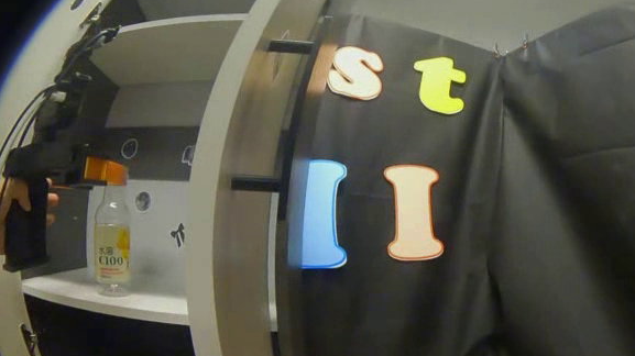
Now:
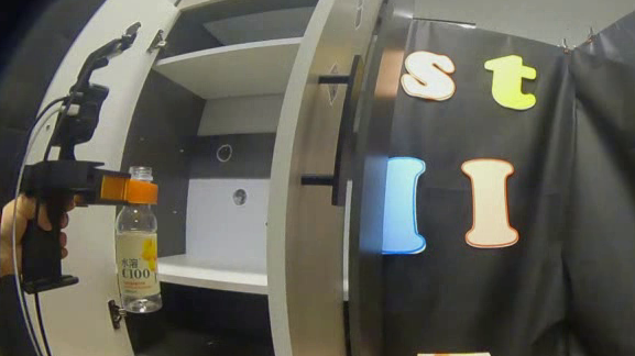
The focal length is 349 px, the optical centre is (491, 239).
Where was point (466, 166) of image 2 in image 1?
[389, 172]
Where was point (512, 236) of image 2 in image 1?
[437, 248]
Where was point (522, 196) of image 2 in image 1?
[445, 205]
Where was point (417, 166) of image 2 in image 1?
[338, 171]
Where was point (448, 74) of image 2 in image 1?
[376, 72]
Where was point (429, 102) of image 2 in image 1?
[354, 102]
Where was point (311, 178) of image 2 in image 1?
[244, 180]
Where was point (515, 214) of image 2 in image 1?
[439, 225]
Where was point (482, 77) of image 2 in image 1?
[411, 78]
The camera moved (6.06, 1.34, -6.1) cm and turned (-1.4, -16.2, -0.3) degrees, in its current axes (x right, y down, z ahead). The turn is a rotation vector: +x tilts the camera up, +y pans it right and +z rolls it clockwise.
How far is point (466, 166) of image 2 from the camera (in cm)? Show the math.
Same point in image 1: (389, 172)
Lens distortion: too large to triangulate
Estimated depth ≈ 101.8 cm
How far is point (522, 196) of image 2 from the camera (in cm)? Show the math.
Same point in image 1: (445, 205)
Lens distortion: too large to triangulate
Estimated depth ≈ 109.3 cm
